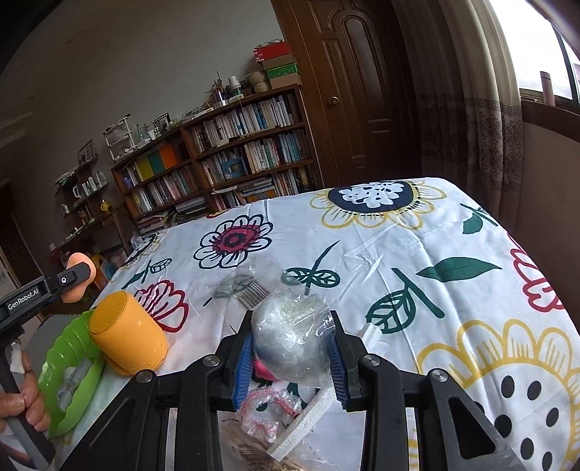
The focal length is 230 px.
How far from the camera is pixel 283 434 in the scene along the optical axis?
111 mm

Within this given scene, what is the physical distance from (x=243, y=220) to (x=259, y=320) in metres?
0.359

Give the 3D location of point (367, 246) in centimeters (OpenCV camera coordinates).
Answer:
(9.8, 1.3, 28.2)

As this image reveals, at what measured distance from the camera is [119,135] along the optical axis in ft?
4.490

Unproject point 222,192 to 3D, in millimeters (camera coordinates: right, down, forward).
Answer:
(-470, -308, 1562)

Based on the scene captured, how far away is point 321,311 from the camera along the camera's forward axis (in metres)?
0.100

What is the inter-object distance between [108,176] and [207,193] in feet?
4.095

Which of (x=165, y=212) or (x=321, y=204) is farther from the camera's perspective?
(x=165, y=212)

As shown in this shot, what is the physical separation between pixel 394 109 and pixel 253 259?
1.685 meters

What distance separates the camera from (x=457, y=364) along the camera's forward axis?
126mm

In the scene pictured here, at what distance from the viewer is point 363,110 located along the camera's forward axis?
4.712 ft

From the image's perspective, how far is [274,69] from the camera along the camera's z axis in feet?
3.891

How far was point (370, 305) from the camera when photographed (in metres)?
0.206

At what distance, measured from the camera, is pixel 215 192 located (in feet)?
5.108

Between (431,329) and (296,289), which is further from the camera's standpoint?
(296,289)

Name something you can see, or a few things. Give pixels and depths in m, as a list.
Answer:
- bookshelf (224, 158): 1.520 m
- white foam strip (310, 416): 0.118 m
- flowered cloth (423, 233): 0.273 m
- barcode (251, 287): 0.256 m
- crinkly pink-edged wrapper (267, 409): 0.144 m
- yellow speaker (127, 336): 0.164 m

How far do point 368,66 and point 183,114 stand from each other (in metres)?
1.393

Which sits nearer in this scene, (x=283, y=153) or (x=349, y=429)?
(x=349, y=429)
